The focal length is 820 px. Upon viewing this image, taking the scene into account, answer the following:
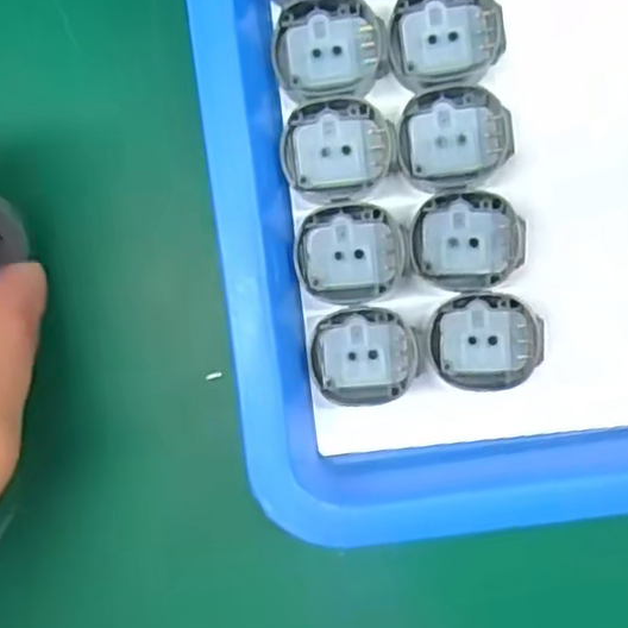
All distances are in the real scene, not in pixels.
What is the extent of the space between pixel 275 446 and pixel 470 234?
72 millimetres

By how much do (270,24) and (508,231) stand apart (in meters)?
0.08

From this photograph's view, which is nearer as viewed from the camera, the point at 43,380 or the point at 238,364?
the point at 238,364

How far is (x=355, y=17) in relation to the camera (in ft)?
0.69

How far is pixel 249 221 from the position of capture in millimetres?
197

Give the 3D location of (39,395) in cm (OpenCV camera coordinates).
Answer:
(-7.6, 2.3, 23.0)

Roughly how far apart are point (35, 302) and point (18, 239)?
16 mm

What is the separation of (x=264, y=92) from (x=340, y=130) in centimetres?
2.2

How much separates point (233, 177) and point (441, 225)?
5.4 centimetres

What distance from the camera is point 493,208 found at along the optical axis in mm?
206

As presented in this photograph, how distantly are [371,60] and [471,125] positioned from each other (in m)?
0.03

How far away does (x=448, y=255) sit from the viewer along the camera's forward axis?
0.21 metres

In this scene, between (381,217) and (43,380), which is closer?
(381,217)

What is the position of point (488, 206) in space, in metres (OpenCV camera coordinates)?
(0.044, -0.027, 0.206)

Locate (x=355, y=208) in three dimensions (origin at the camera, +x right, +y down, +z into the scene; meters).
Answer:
(0.011, -0.027, 0.209)

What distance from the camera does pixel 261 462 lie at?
7.68 inches

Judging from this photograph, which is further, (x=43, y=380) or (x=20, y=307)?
(x=43, y=380)

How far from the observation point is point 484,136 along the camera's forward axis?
8.17 inches

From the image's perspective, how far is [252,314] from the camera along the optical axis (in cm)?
19.6

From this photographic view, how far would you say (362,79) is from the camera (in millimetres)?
210

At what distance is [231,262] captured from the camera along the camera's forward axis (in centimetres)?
19.6
